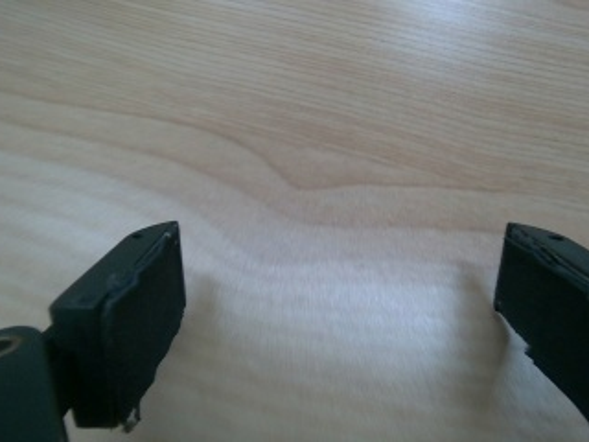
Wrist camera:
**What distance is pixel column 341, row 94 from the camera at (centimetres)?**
13.5 cm.

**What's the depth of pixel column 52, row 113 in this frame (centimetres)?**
13.8 cm.

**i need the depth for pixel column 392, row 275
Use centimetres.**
10.8 cm.

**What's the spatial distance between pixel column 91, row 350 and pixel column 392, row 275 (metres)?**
0.074 m.

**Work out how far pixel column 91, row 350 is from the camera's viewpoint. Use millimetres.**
62 mm.

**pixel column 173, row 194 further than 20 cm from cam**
No.

